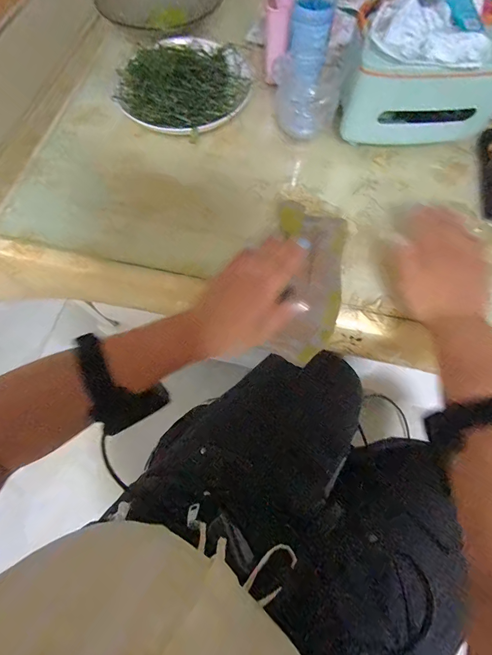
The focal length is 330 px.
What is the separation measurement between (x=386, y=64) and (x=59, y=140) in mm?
450

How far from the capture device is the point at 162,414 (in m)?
0.73

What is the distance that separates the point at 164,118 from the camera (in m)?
0.43

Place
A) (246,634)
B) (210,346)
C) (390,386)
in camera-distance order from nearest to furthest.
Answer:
(246,634)
(210,346)
(390,386)

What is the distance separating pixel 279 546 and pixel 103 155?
53.2cm

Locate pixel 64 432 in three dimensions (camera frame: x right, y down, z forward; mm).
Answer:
(-165, 95, 300)

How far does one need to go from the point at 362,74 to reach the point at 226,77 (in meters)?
0.22

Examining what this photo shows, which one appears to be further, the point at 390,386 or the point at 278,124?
the point at 390,386

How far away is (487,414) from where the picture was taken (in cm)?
25.4

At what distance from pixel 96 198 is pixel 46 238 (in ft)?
0.28

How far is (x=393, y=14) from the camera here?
346 mm

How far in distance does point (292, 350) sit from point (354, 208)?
0.675 feet

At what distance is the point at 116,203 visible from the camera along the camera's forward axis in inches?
17.19

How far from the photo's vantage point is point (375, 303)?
39.1cm

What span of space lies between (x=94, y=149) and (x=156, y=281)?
0.745 feet

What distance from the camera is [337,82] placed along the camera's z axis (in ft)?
1.37

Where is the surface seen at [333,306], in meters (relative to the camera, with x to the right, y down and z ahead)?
(0.102, -0.026, 0.386)

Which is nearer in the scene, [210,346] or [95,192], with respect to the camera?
[210,346]

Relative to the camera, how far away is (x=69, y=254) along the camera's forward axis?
408mm

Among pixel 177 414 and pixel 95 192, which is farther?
pixel 177 414

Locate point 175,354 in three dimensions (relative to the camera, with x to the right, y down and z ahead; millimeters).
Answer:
(-69, 25, 315)

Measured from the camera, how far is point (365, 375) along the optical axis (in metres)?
0.70

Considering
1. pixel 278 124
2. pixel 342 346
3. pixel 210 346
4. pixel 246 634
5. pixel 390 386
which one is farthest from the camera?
pixel 390 386
